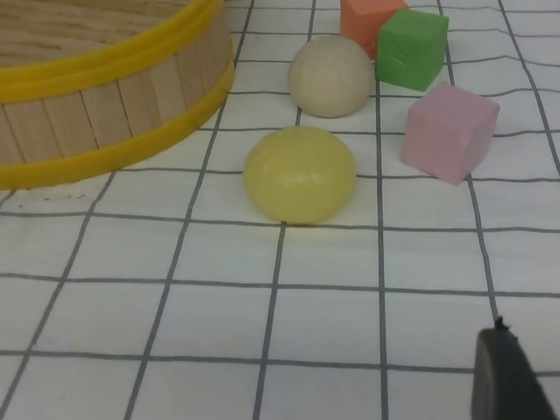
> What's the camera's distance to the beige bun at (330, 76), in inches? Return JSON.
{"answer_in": 13.8}
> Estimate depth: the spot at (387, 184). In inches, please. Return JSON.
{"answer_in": 12.7}
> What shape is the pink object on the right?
It is shaped roughly like a cube.
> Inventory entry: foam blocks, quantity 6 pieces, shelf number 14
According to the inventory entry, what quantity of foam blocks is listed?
The entry lists 6 pieces of foam blocks.
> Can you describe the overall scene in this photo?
A white surface marked with a grid of dark lines holds several small objects, including rounded pieces and colored blocks. A wooden container with yellow bands sits at the upper left. A dark gripper tip pokes in at the lower right.
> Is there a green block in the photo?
Yes, there is.
